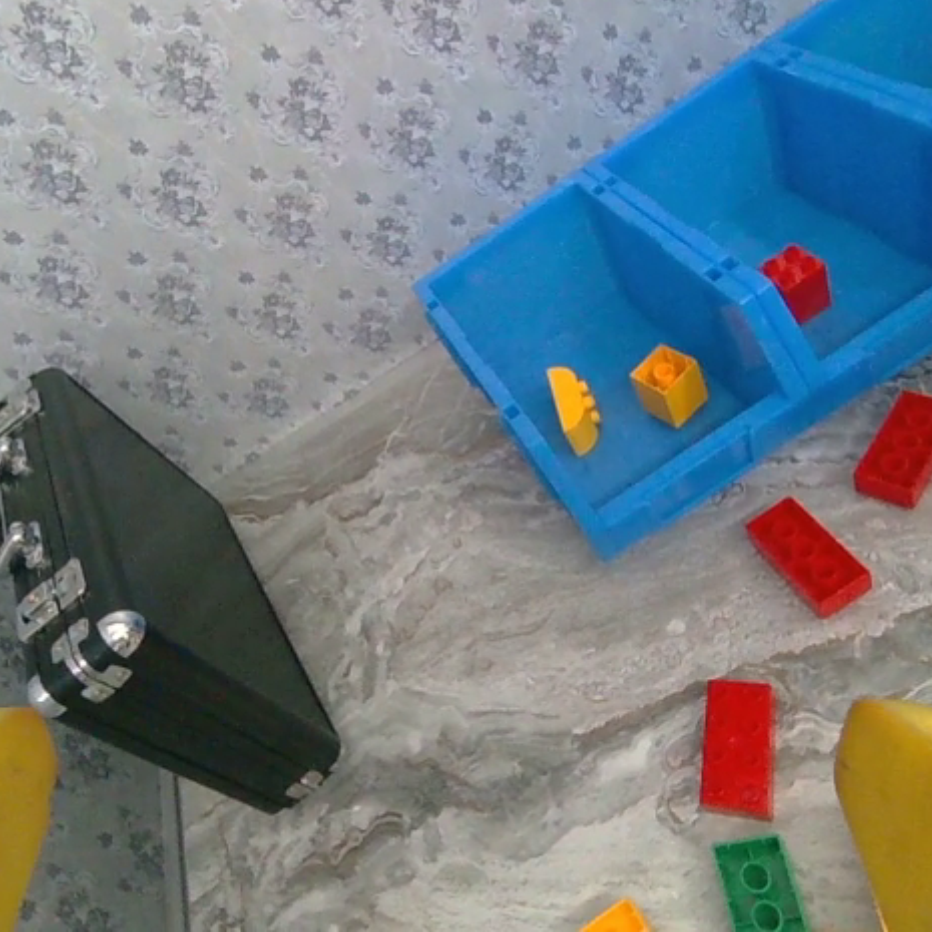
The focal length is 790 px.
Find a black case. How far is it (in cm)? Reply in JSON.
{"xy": [163, 656], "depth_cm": 37.9}
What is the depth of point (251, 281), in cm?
65.6
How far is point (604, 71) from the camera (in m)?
0.629
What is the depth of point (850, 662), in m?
0.407
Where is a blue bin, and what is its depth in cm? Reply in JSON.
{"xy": [826, 145], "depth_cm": 55.4}
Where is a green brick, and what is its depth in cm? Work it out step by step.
Location: (760, 886)
Edges: (727, 897), (793, 880)
Apparent span = √((793 - 727)² + (897 - 880)²) = 68 px
Actual span ≈ 3.0 cm
Distance from the camera = focal length × actual span / apparent span = 790 × 3.0 / 68 = 34.9 cm
